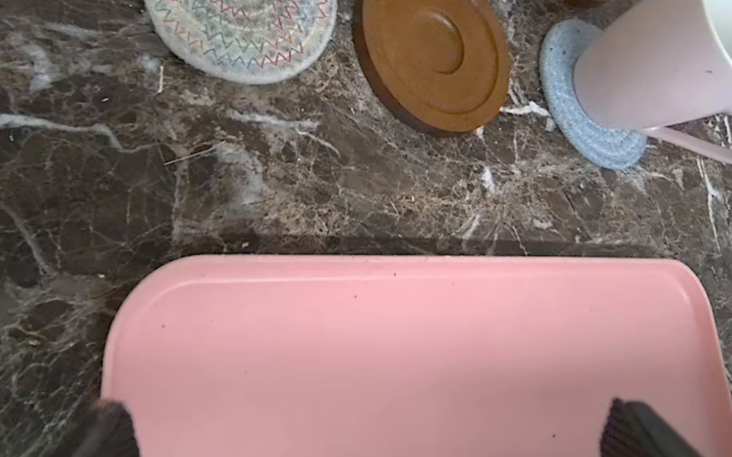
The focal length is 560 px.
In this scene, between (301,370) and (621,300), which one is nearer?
(301,370)

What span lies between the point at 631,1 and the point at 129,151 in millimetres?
424

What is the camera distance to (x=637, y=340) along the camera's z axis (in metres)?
0.370

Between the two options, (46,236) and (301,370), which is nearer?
(46,236)

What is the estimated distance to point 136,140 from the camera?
0.238 m

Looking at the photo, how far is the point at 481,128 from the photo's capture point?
0.340 meters

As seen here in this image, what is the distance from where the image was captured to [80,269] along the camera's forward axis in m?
0.222

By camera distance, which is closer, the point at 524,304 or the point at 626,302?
the point at 524,304

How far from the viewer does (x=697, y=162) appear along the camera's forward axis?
0.452 metres

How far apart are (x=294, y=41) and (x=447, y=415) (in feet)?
0.622

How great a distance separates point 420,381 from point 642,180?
240 millimetres

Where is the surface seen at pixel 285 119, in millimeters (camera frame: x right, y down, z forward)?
(-40, -52, 275)

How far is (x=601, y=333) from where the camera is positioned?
13.95 inches

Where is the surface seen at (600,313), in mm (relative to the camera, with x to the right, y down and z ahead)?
(144, 46, 356)

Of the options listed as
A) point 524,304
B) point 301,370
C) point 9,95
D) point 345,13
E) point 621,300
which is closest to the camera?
point 9,95

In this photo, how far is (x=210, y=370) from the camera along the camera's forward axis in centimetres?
23.8

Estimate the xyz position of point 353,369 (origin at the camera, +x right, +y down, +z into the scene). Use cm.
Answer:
(-0.5, 5.7, 27.0)

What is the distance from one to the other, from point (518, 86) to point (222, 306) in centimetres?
23.5

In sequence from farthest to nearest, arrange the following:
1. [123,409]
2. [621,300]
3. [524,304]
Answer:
[621,300]
[524,304]
[123,409]

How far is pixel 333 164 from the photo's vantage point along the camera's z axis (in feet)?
0.933

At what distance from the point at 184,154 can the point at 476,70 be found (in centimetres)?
18.3

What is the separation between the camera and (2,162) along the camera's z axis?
213 mm

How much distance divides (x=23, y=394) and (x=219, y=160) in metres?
0.108
